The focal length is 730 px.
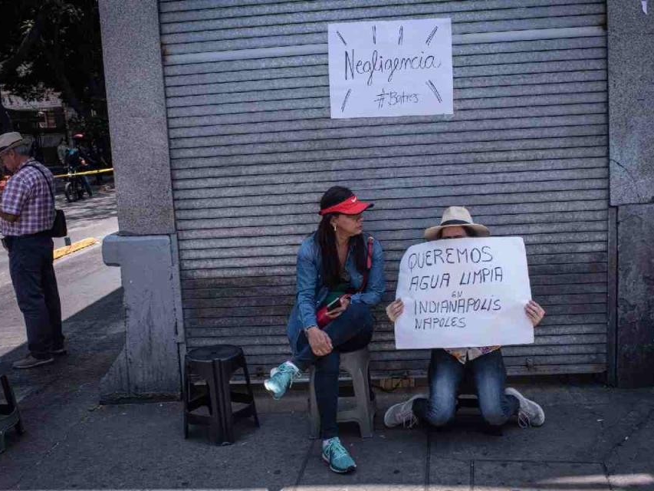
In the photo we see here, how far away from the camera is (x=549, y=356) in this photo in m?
5.06

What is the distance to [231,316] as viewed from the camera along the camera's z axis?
5.26m

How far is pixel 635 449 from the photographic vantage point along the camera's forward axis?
4.14m

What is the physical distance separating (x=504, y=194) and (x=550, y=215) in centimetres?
35

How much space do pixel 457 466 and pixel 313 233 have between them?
5.59 feet

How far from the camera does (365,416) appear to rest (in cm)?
450

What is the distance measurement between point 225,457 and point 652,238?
10.3 feet

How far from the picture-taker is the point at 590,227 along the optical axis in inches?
194

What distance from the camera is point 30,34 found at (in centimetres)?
2361

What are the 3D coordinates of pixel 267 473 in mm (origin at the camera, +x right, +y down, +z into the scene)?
(-337, 1303, 4158)

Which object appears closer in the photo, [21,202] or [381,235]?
[381,235]

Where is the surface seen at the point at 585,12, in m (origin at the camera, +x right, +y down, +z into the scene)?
(1.72, -1.54, 4.80)

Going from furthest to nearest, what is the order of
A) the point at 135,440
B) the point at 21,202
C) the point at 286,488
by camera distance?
the point at 21,202
the point at 135,440
the point at 286,488

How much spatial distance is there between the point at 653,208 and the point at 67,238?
11.2m

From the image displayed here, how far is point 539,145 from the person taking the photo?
16.1ft

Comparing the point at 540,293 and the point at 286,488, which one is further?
the point at 540,293

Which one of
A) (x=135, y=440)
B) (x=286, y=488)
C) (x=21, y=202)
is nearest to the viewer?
(x=286, y=488)

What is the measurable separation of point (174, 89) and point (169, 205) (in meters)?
0.81

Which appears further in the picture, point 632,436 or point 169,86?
point 169,86

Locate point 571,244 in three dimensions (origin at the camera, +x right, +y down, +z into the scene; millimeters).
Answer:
(1682, -8, 4969)

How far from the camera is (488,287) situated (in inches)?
169

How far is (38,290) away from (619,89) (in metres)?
4.92

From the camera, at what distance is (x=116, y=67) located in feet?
16.5
